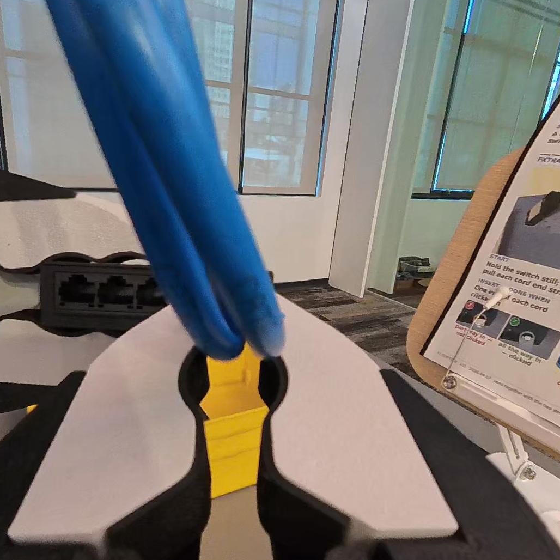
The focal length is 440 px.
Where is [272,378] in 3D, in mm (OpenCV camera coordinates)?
(-2, 23, 98)

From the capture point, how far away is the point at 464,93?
441.2 centimetres

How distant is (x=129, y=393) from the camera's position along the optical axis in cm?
8.5

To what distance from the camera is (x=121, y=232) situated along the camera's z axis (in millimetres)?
165

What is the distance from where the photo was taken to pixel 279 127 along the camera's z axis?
3.402 meters

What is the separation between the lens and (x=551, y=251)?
383mm

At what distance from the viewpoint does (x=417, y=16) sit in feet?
11.316

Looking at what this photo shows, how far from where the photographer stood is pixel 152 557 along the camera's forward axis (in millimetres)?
66

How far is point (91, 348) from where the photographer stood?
16.3 cm

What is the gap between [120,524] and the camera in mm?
59
